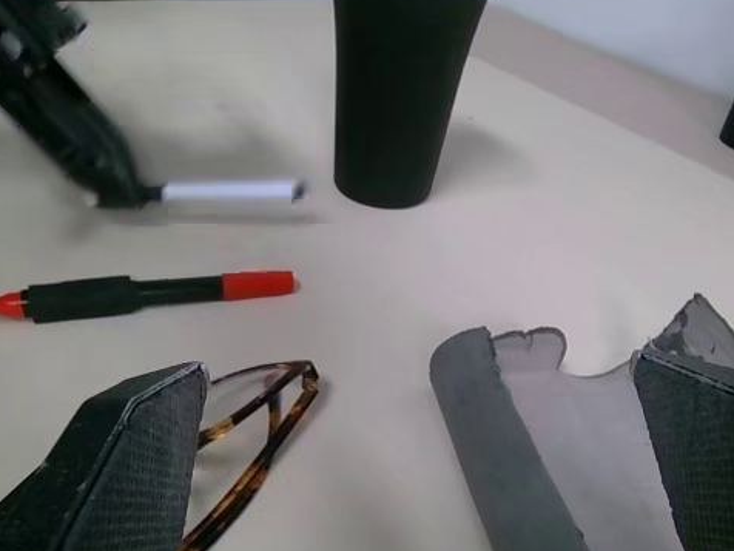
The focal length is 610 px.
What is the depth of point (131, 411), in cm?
7.2
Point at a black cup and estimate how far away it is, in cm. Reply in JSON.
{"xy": [381, 155], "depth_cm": 33.3}
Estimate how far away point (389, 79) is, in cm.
30.1
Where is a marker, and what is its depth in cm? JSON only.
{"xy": [99, 297], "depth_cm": 25.1}
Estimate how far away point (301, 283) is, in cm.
29.1
